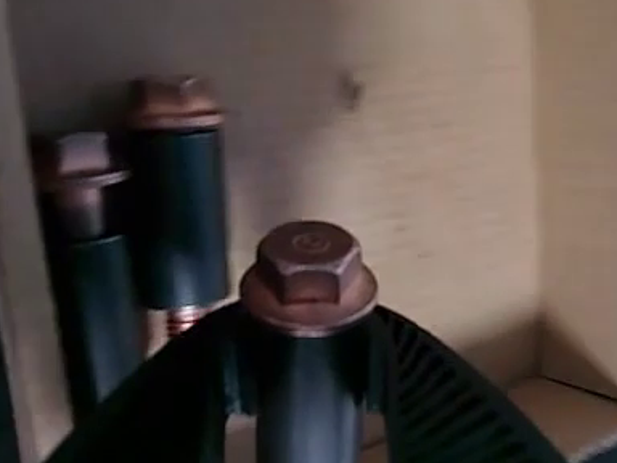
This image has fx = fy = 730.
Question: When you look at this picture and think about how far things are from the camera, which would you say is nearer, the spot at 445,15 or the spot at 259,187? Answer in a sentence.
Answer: The closer one is the spot at 259,187.

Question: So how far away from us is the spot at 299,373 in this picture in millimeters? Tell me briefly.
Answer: Around 117 mm.

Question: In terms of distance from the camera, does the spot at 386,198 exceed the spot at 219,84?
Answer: Yes

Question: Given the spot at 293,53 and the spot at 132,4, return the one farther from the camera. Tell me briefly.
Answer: the spot at 293,53

